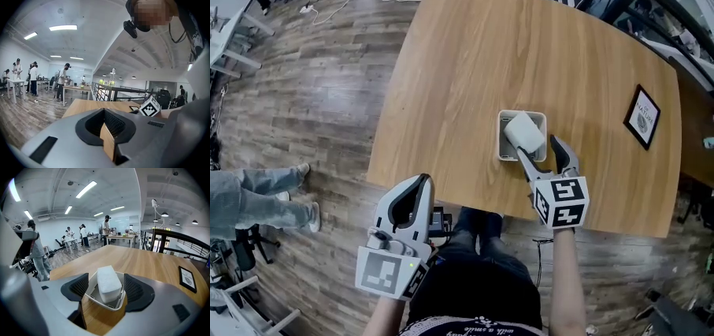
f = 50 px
**Question:** Please give distance of the spot at (122, 208) from the tissue pack located at (107, 281).
**Answer:** roughly 5.71 m

**Question:** Along the viewing direction, how far away is the spot at (125, 252)?
**Answer:** roughly 0.50 m

**Question:** distance from camera to the spot at (96, 212)?
**Answer:** roughly 4.94 m

**Question:** Looking at this photo, is the holder located at (92, 291) or the spot at (122, 219) farther from where the picture was taken?
**Answer:** the spot at (122, 219)

**Question:** Distance of the tissue pack located at (107, 281) from the lens?
**Answer:** roughly 0.12 m

